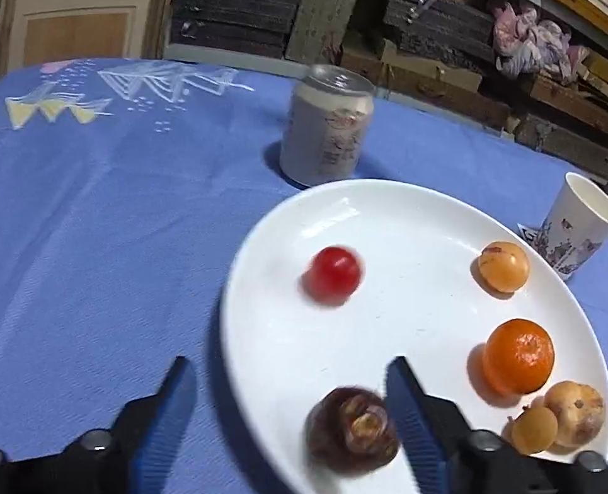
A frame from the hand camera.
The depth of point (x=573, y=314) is 23.7 cm.
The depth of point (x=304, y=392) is 17.7 cm.
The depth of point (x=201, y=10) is 103.4 cm.
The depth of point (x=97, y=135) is 30.5 cm.
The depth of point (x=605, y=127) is 104.7 cm.
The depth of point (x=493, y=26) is 100.7 cm.
